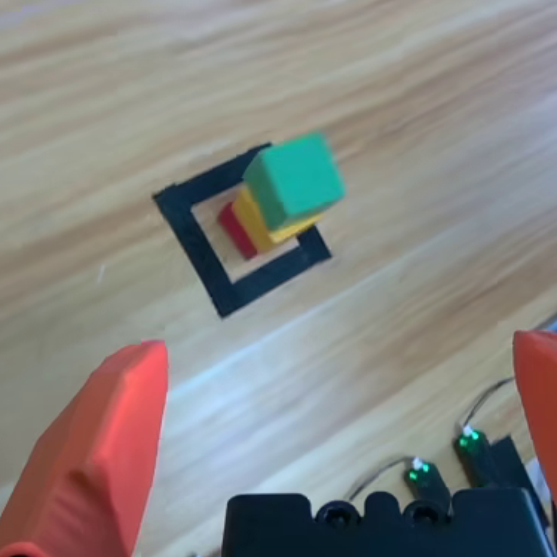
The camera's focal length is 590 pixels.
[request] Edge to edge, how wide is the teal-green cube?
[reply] I'd estimate 5.0 cm.
